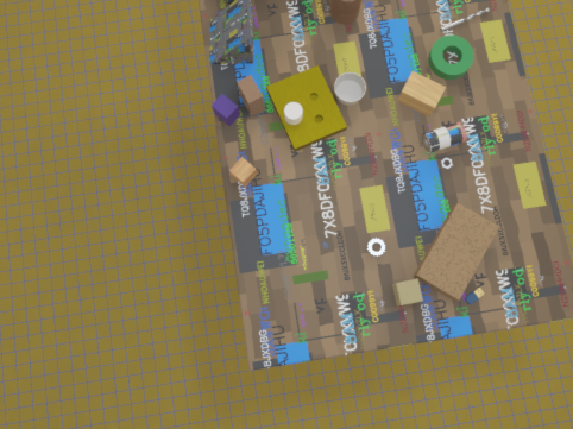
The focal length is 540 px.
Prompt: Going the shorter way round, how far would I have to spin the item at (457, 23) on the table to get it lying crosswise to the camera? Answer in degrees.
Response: 24

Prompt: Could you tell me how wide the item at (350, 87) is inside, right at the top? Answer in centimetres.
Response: 5

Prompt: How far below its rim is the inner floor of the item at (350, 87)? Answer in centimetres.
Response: 2

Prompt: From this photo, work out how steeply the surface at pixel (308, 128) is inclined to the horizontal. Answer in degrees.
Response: 1

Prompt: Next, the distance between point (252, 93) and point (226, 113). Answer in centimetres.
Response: 5

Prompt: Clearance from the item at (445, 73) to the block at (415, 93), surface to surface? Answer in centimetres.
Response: 3

